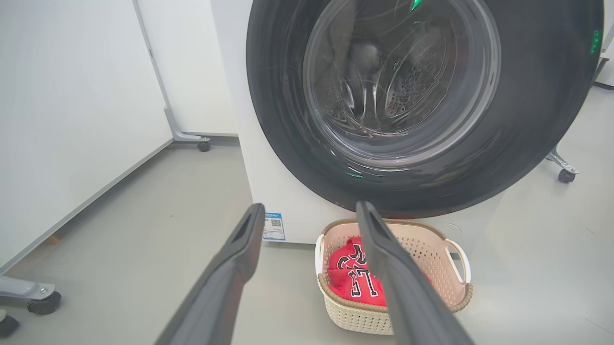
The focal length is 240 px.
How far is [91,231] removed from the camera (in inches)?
28.95

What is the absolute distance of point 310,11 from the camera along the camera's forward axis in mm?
358

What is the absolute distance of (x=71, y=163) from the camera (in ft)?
2.28

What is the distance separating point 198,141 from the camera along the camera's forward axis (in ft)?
3.80

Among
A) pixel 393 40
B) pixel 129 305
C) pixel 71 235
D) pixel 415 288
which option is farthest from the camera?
pixel 71 235

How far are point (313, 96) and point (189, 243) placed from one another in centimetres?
54.6

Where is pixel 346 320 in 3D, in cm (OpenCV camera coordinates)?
(6.7, 26.2, 40.9)

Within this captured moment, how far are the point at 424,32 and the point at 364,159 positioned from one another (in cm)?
23.2

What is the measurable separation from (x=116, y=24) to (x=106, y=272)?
797 millimetres

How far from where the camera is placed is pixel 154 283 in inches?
22.64

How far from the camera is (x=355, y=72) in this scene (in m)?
0.43

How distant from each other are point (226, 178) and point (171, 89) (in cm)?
46.6

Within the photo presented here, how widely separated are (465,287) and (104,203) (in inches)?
44.00

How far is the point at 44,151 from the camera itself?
24.39 inches

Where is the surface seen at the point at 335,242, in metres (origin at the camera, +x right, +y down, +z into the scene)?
(0.063, 0.167, 0.542)

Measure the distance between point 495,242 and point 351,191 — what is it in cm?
48.5

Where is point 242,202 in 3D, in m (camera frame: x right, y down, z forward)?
(-0.224, 0.117, 0.819)

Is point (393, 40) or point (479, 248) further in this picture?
point (479, 248)

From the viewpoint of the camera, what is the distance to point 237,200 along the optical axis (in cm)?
83.2

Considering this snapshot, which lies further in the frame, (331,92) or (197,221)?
(197,221)

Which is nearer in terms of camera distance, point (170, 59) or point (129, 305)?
point (129, 305)

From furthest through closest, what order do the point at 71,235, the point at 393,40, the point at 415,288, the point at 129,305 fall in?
the point at 71,235, the point at 129,305, the point at 393,40, the point at 415,288

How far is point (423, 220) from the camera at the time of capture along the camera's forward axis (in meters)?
0.54
